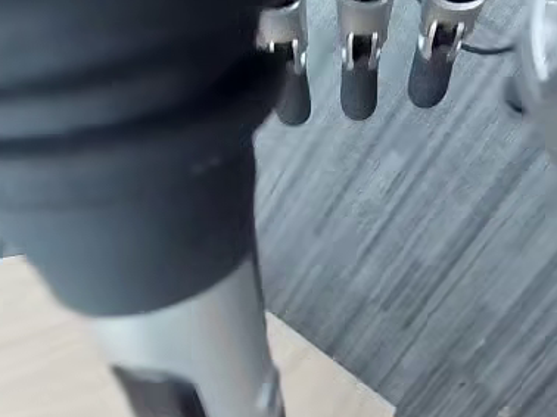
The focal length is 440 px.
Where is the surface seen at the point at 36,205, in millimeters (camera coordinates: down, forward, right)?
(0, 51, -26)

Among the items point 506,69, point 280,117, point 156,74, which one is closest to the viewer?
point 156,74

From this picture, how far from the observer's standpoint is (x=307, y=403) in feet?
1.730

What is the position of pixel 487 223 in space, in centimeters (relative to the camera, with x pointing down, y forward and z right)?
(1.8, 52.5, 25.6)

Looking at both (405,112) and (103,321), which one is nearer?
(103,321)

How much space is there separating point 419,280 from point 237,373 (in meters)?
0.534

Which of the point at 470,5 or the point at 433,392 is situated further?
the point at 433,392

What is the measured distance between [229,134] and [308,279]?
0.593 metres

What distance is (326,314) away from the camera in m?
0.626

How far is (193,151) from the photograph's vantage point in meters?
0.052

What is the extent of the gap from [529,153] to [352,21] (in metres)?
0.442

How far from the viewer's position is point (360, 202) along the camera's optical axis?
23.31 inches

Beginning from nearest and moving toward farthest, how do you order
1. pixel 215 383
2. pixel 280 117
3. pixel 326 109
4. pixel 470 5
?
1. pixel 215 383
2. pixel 470 5
3. pixel 280 117
4. pixel 326 109

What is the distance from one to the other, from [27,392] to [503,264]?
0.502 m

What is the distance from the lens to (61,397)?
0.379 m

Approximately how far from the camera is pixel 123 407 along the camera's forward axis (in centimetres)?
39.8

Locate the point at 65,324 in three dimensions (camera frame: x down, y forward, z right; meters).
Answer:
(0.112, 0.447, -0.203)

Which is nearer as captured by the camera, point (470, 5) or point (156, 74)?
point (156, 74)

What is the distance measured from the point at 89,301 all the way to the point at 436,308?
562 mm

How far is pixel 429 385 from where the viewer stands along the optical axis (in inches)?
22.46

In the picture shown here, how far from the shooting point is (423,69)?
6.43 inches

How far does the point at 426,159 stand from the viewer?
0.551 metres

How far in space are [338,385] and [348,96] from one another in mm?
484
